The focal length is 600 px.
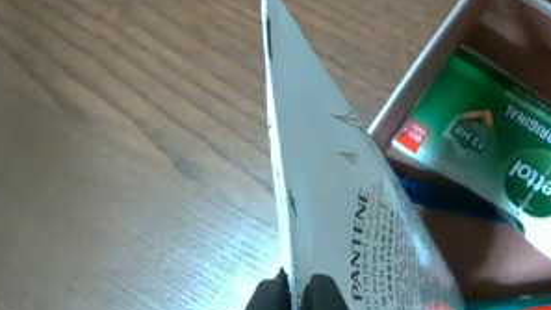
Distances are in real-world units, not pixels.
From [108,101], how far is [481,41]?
21.2cm

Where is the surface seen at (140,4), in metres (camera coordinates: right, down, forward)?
(-0.078, -0.087, 0.343)

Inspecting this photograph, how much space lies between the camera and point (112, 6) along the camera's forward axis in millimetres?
350

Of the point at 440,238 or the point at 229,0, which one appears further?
the point at 229,0

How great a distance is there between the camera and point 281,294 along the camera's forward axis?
87mm

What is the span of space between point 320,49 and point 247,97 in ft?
0.16

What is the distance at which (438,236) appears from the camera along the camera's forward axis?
29.5 centimetres

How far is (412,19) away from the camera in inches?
11.49

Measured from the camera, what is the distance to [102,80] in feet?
1.17

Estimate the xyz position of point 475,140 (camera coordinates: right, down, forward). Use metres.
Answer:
(0.085, -0.006, 0.251)

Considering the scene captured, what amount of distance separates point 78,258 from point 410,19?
0.24 metres

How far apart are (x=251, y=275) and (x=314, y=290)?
25.3 centimetres

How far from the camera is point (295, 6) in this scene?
0.31m

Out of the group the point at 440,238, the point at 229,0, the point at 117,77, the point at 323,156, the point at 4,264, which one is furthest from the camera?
the point at 4,264

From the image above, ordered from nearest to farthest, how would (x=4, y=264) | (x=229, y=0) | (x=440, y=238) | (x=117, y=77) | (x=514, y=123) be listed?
(x=514, y=123) < (x=440, y=238) < (x=229, y=0) < (x=117, y=77) < (x=4, y=264)

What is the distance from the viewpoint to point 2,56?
38.1 cm

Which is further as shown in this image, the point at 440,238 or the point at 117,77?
the point at 117,77

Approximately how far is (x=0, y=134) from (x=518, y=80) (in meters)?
0.31

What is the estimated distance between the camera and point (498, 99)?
0.25m

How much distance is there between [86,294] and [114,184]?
70 millimetres

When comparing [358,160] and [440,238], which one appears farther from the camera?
[440,238]

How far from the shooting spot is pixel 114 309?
368 millimetres

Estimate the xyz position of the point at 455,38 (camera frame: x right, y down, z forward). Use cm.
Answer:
(7.6, -5.0, 24.9)
